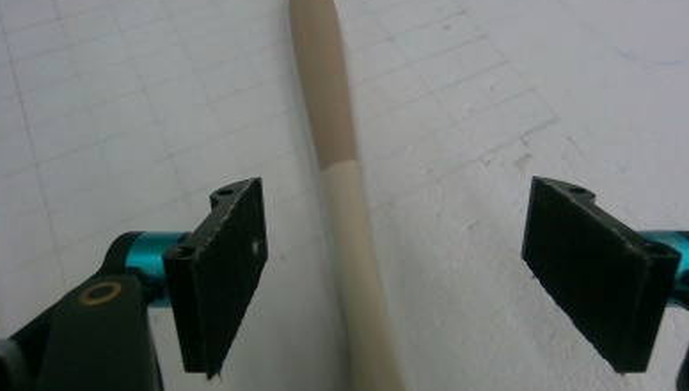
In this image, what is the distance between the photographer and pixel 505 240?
153 millimetres

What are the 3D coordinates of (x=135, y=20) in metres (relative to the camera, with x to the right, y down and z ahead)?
(-0.103, -0.087, 0.191)

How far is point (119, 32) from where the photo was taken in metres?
0.188

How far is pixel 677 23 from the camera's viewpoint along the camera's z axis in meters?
0.214

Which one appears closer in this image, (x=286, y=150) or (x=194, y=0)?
(x=286, y=150)

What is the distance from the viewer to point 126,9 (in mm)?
194

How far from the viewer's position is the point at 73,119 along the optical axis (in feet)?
0.545

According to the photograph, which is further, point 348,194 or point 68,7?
point 68,7

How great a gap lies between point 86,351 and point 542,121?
0.189 metres

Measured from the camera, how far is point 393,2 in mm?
207

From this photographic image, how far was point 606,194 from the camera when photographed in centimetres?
16.4

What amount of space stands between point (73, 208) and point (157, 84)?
0.064 m

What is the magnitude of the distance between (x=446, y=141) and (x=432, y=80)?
35 mm

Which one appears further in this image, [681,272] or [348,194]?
[348,194]

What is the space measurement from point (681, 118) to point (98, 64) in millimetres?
281

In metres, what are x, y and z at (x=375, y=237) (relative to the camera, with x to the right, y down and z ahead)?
(0.012, 0.016, 0.151)

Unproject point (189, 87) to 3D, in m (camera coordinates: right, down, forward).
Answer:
(-0.070, -0.049, 0.176)

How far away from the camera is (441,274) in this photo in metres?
0.146

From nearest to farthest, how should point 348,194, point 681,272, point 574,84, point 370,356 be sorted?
point 681,272, point 370,356, point 348,194, point 574,84

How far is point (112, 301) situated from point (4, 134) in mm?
152

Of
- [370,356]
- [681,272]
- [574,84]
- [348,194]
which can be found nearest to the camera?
[681,272]

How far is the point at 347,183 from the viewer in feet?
0.523

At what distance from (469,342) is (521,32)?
0.534 feet
